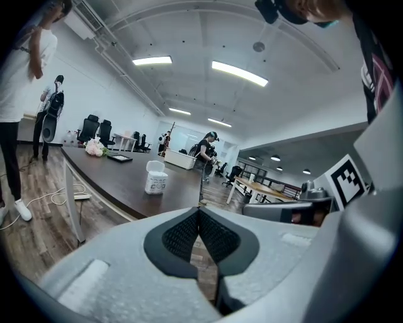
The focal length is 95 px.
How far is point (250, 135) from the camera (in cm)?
471.6
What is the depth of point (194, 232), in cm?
8.8
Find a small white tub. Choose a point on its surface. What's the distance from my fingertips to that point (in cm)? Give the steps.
Where the fingertips would meet: at (206, 203), depth ~ 11.0 cm
Small white tub: at (156, 180), depth ~ 30.9 cm
Ahead = object depth - fingertip depth = 30.9 - 11.0 = 19.9 cm
Right of the fingertips ~ -15.8 cm
Down from the fingertips ~ 1.8 cm
Distance = sqrt(ahead**2 + right**2 + down**2) = sqrt(19.9**2 + (-15.8)**2 + 1.8**2) = 25.5 cm
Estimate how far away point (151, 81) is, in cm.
321.9
